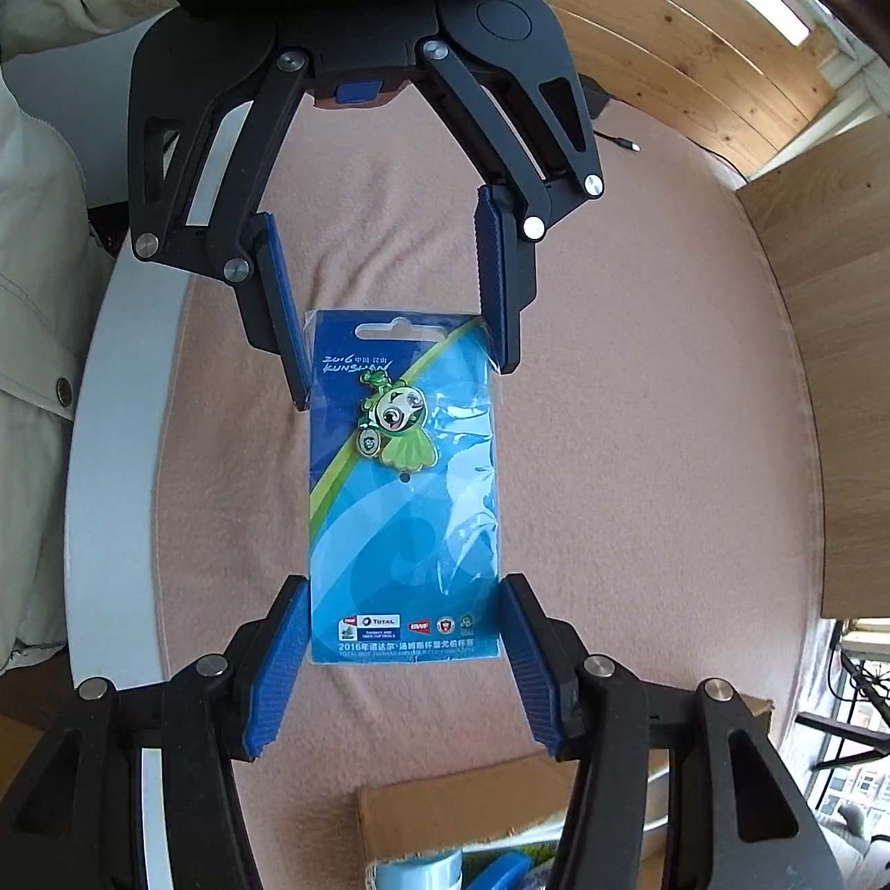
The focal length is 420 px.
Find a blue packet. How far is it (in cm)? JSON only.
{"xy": [402, 474], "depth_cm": 10.8}
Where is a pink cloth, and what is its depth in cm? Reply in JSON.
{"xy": [658, 443], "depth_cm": 20.9}
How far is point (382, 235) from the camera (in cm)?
19.9
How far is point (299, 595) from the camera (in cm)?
9.9
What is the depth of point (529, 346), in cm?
20.3
